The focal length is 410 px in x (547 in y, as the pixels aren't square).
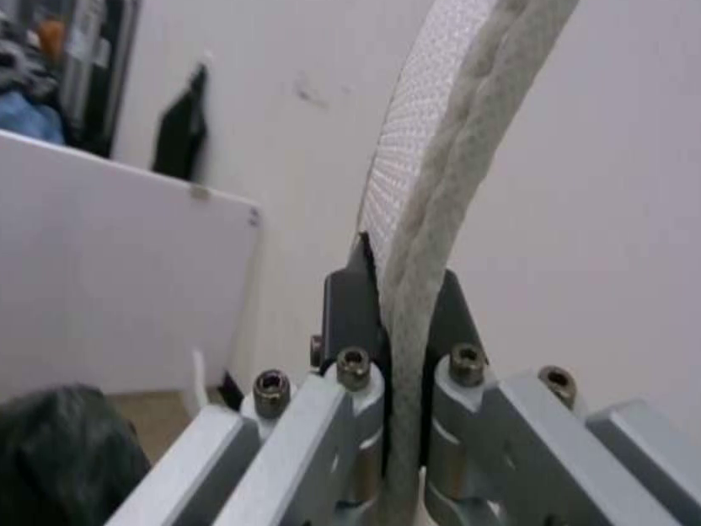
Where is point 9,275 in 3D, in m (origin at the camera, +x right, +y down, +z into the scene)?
(-0.629, 0.017, 0.746)

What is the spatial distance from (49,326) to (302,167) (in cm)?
58.9

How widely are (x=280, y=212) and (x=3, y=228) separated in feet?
1.80

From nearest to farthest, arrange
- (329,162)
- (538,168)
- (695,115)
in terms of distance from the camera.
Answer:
1. (695,115)
2. (538,168)
3. (329,162)

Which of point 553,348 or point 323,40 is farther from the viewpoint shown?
point 323,40

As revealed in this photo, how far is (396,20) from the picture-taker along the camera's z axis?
0.84 m

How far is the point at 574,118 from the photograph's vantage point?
596 millimetres

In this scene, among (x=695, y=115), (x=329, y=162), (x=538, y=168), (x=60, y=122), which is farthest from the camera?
(x=60, y=122)

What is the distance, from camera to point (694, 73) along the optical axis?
50.6cm

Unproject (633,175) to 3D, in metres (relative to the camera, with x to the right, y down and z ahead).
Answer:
(0.374, -0.086, 0.542)

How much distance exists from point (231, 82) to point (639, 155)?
42.41 inches

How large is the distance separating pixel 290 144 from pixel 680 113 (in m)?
0.78

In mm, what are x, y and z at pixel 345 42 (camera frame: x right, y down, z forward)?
(-10, -377, 935)

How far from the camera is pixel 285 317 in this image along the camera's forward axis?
1.00 m

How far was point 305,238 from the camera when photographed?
973 millimetres

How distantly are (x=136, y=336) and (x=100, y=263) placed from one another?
160 mm

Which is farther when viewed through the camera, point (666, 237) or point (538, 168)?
point (538, 168)

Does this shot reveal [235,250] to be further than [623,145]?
Yes

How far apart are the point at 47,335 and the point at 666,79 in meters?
1.09

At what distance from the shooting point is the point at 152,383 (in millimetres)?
997

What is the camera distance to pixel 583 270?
1.890 feet

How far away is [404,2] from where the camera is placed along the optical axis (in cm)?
82.9

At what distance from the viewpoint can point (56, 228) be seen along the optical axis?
0.78 m
